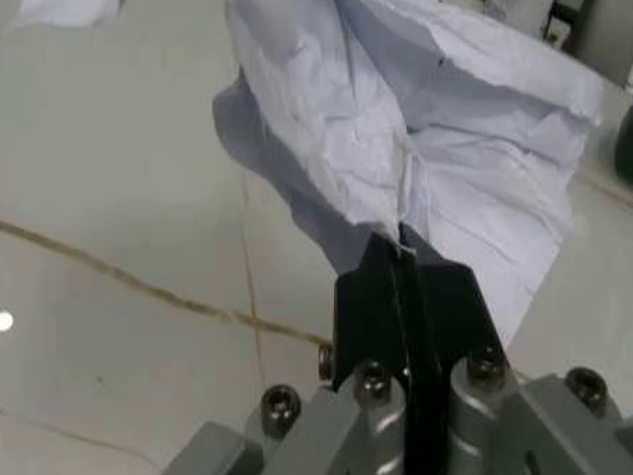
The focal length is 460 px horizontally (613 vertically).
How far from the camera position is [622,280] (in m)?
0.309

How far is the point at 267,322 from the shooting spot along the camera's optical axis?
0.746 ft

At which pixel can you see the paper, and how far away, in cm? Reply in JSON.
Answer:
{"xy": [379, 97], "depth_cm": 13.9}

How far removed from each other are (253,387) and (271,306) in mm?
37

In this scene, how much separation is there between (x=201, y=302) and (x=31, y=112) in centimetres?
14.3

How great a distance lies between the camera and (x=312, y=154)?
0.422ft

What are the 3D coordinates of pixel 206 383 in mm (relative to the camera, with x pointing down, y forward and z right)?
(48, 203, -49)

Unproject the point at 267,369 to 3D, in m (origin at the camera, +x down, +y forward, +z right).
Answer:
(0.046, 0.212, -0.023)

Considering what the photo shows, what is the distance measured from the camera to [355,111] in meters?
0.136

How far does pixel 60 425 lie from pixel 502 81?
18.7cm

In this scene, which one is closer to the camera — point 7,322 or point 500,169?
point 500,169

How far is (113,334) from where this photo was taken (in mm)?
207

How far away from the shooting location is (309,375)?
8.46 inches

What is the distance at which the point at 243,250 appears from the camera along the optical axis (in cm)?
25.0

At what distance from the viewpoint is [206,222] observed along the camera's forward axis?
0.839 ft

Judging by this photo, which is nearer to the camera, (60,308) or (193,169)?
(60,308)

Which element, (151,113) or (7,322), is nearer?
(7,322)

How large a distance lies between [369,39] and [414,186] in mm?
37
